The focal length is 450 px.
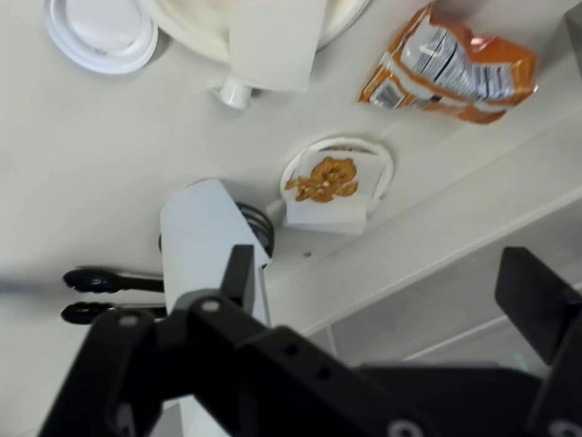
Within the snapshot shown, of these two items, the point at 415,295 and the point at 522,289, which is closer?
the point at 522,289

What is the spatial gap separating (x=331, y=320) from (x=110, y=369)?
0.623 meters

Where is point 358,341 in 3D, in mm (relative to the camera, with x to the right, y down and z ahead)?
(96, 176, 650)

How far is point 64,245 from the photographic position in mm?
627

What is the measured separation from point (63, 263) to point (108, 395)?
64.1 centimetres

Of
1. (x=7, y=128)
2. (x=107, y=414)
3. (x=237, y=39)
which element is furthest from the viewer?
(x=7, y=128)

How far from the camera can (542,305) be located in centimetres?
13.2

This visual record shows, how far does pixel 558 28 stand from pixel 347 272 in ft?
1.370

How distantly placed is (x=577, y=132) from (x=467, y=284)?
24.5 centimetres

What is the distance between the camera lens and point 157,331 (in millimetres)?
112

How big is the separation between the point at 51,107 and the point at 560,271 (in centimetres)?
60.1

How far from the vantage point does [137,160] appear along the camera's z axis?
53.8 centimetres

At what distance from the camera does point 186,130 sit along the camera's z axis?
517 mm

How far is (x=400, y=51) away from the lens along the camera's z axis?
0.453 meters

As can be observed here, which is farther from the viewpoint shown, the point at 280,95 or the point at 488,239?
the point at 488,239

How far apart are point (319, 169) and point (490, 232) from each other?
0.246 meters

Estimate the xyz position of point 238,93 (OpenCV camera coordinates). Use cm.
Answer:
(-5.3, -12.7, 46.3)

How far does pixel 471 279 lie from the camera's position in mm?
592

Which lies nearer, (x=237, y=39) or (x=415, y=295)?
(x=237, y=39)

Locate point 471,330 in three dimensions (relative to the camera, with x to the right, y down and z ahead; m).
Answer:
(0.224, 0.139, 0.564)

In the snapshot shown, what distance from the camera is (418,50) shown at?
43.5cm

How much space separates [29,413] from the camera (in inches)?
40.49

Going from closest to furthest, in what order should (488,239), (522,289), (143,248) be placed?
1. (522,289)
2. (488,239)
3. (143,248)
